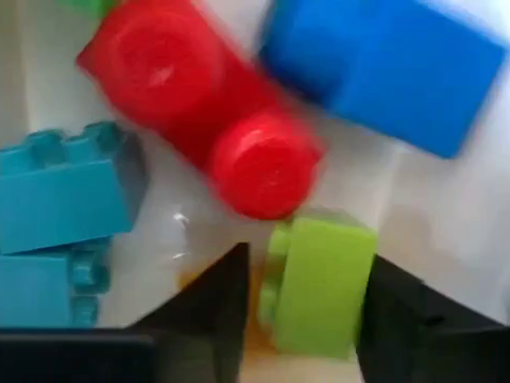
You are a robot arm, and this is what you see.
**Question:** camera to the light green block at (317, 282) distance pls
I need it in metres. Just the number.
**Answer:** 0.081

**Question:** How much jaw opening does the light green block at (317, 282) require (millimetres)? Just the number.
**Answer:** 25

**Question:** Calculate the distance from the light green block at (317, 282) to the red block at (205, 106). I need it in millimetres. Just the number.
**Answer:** 47

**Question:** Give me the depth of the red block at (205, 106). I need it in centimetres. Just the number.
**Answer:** 7.3

